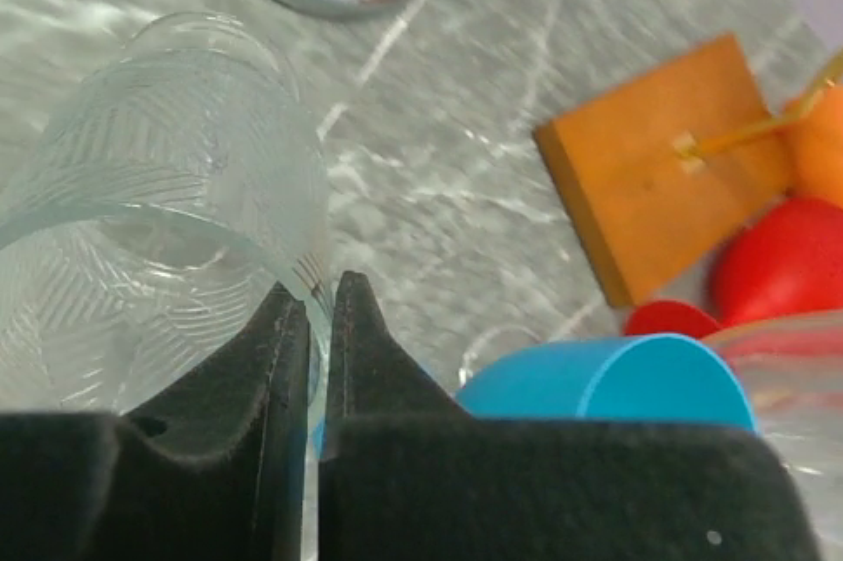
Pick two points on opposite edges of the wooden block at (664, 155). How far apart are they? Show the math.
True size ≈ 12.0 cm
Endpoints: (629, 83), (710, 250)
Size in the image = sqrt((710 - 629)^2 + (250 - 83)^2) = 186 px
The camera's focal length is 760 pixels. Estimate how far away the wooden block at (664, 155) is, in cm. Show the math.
Distance from the camera = focal length * true size / size in the image = 760 * 12.0 / 186 = 49.0 cm
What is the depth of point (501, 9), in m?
0.46
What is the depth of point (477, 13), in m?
0.45
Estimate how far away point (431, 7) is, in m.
0.44
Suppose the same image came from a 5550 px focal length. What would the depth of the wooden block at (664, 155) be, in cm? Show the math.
Distance from the camera = focal length * true size / size in the image = 5550 * 12.0 / 186 = 358.1 cm
